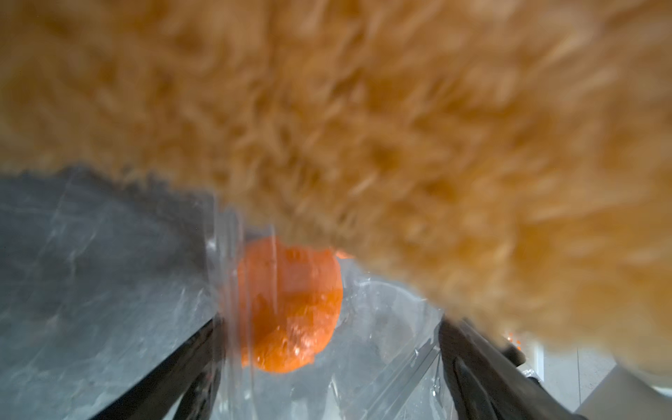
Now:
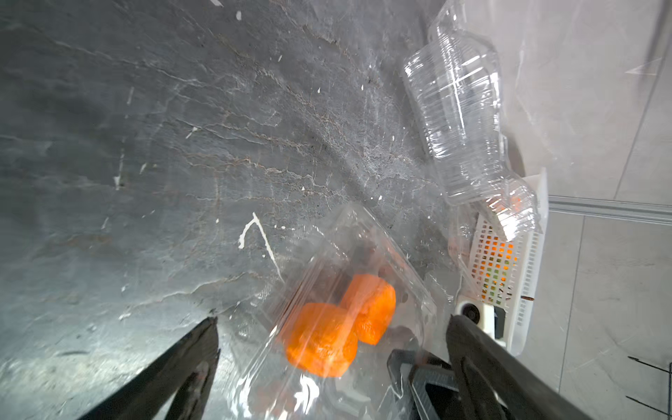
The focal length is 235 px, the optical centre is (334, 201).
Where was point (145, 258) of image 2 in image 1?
out of view
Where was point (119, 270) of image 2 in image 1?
out of view
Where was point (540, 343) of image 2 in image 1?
out of view
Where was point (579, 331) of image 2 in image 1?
out of view
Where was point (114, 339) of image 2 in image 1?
out of view
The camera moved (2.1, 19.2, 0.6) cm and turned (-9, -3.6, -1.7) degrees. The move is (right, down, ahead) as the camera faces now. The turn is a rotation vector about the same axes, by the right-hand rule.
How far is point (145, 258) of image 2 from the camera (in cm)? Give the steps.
Match in image 1: out of view, so can't triangulate
Depth by eye ≈ 13.1 cm
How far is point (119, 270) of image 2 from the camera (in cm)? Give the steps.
Match in image 1: out of view, so can't triangulate
Depth by eye ≈ 12.4 cm
